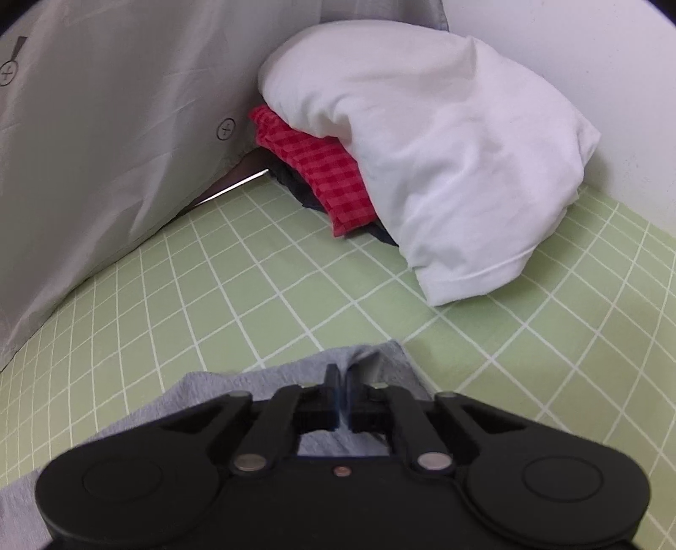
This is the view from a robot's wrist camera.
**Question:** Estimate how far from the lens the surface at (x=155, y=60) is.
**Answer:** about 20.4 cm

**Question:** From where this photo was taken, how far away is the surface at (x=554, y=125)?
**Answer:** about 19.3 cm

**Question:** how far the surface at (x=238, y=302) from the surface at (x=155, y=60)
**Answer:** about 26.6 cm

